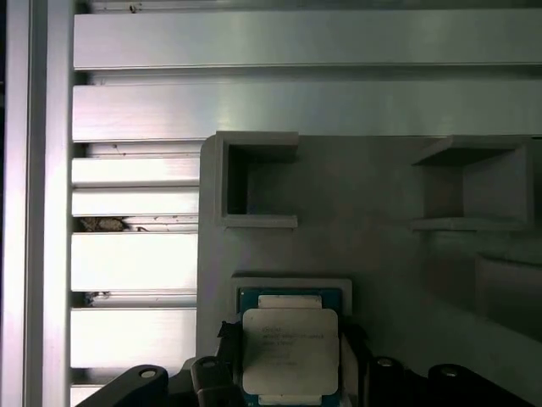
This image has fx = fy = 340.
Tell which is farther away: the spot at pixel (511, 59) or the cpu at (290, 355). spot at pixel (511, 59)
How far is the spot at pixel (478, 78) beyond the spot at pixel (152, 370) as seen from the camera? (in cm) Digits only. 7.6
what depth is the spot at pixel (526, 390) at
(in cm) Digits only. 16.7
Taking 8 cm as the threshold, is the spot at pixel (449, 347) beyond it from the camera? Yes
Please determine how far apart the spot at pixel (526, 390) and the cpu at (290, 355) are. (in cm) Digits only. 12.6
